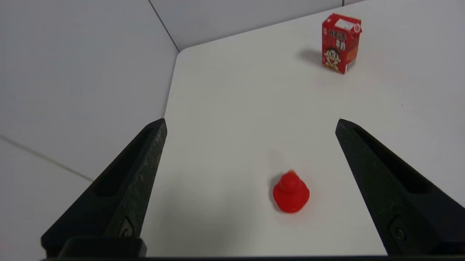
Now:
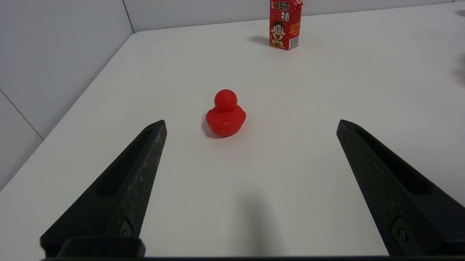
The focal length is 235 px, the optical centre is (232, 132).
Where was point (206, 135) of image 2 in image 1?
[272, 207]
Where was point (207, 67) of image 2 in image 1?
[261, 107]
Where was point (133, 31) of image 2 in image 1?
[177, 50]
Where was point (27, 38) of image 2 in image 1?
[113, 132]
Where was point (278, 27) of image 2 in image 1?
[332, 52]
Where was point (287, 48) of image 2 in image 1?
[342, 72]
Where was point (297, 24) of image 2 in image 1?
[354, 49]
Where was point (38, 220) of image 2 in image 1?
out of view
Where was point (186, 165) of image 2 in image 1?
[262, 241]
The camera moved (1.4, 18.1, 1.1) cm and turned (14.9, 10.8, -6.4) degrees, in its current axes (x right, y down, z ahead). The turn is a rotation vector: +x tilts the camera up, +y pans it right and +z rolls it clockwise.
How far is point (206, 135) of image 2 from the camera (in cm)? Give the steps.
Same point in image 1: (272, 207)
Lens distortion: small
With the camera's turn undone = (272, 207) rotated by (-14.9, -10.8, 6.4) degrees = (216, 283)
Disparity in y = 283 - 135 = 148 px
Pixels from centre = 283 - 132 = 151 px
Depth = (focal length · move down - pixels from centre · move ahead) / disparity = (235 · 18.1 - 151 · 1.1) / 148 = (4253.5 - 166.1) / 148 = 4087.4 / 148 = 27.6 cm
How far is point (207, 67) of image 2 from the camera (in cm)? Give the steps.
Same point in image 1: (261, 107)
Lens distortion: small
With the camera's turn undone = (261, 107) rotated by (-14.9, -10.8, 6.4) degrees = (216, 169)
Disparity in y = 169 - 67 = 102 px
Pixels from centre = 169 - 132 = 37 px
Depth = (focal length · move down - pixels from centre · move ahead) / disparity = (235 · 18.1 - 37 · 1.1) / 102 = (4253.5 - 40.7) / 102 = 4212.8 / 102 = 41.3 cm
